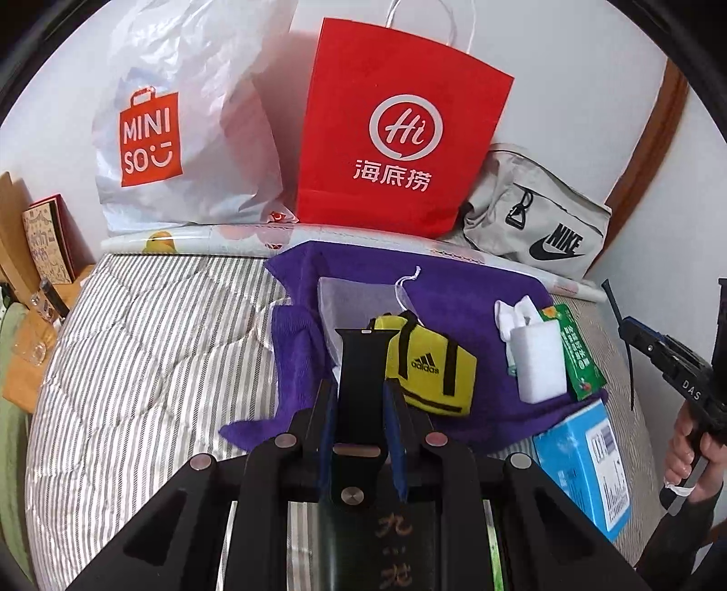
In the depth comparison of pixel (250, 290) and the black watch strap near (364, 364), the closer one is the black watch strap near (364, 364).
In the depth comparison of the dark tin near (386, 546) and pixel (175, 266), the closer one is the dark tin near (386, 546).
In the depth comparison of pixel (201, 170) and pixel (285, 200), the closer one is pixel (201, 170).
